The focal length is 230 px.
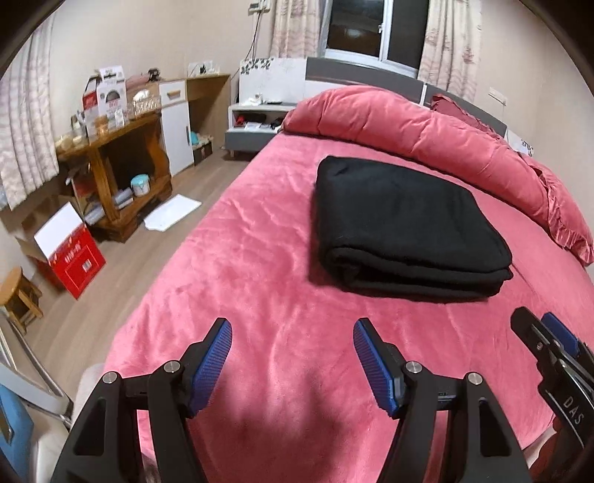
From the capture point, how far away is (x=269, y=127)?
152.2 cm

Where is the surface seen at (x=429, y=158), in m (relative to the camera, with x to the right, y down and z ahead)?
(0.452, -0.329, 0.597)

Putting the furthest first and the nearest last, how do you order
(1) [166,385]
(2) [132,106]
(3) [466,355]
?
(2) [132,106] > (3) [466,355] > (1) [166,385]

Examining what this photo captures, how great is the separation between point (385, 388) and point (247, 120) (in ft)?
6.476

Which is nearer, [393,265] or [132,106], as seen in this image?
[393,265]

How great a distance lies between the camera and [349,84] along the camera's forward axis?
136.6 cm

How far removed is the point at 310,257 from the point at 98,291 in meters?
0.992

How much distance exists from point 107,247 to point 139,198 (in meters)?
0.321

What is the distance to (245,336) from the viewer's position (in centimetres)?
21.6

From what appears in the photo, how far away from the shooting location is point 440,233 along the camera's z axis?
10.04 inches

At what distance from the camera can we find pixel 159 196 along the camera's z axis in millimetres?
1185

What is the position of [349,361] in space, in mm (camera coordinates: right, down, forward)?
(57, 101, 203)

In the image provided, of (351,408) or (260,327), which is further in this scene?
(260,327)

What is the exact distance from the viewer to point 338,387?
0.604 ft

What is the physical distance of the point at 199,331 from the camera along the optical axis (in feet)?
0.698

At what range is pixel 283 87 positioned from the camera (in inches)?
57.90

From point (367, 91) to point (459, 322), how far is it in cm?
77.5

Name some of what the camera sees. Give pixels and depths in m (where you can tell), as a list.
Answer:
- white nightstand (256, 122): 1.608 m
- rolled pink duvet (427, 138): 0.560 m
- pink bed (260, 282): 0.265 m
- floor (196, 185): 1.383 m
- black pants (405, 222): 0.261 m
- red box (74, 256)
